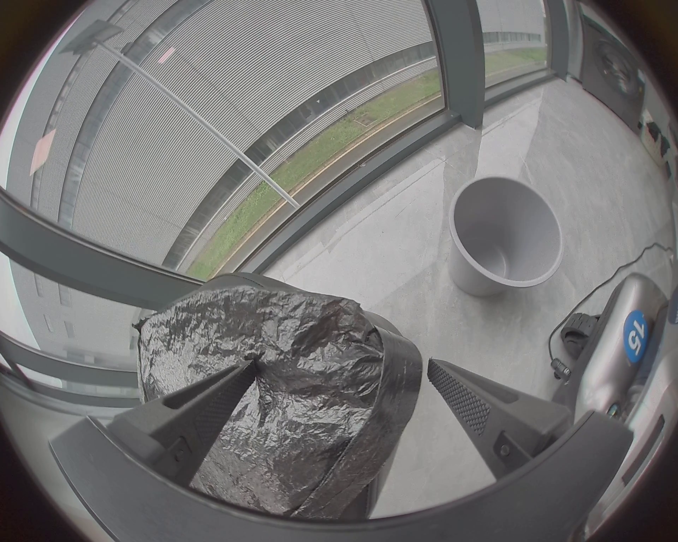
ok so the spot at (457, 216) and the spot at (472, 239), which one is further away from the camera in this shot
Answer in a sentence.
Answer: Between the spot at (457, 216) and the spot at (472, 239), the one lying at greater depth is the spot at (472, 239).
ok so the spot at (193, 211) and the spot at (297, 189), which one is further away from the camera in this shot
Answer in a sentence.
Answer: Between the spot at (193, 211) and the spot at (297, 189), the one lying at greater depth is the spot at (297, 189).
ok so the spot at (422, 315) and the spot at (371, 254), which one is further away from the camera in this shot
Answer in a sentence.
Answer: Between the spot at (422, 315) and the spot at (371, 254), the one lying at greater depth is the spot at (371, 254).
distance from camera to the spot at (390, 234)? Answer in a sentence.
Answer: From where the picture was taken, the spot at (390, 234) is about 23 inches away.
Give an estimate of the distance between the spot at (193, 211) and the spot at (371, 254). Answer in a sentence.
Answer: The Euclidean distance from the spot at (193, 211) to the spot at (371, 254) measures 25 inches.
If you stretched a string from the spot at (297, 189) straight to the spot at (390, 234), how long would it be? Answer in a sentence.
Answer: The Euclidean distance from the spot at (297, 189) to the spot at (390, 234) measures 15 inches.
